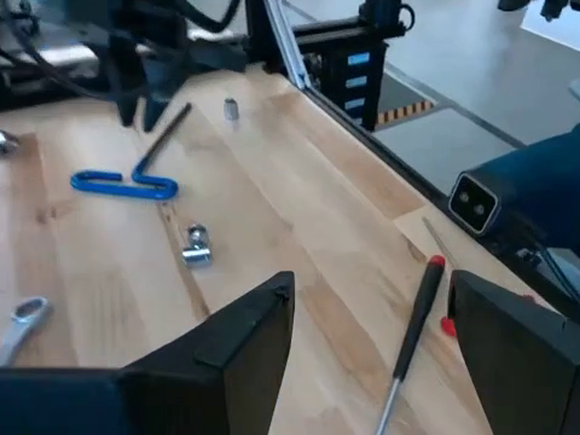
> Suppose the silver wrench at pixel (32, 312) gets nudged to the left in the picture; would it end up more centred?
No
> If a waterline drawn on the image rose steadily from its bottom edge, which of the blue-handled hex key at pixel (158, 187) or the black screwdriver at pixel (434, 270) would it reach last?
The blue-handled hex key
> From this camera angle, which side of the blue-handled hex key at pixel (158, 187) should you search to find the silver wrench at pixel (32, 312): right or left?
Left
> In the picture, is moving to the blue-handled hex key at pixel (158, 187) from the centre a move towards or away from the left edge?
Towards
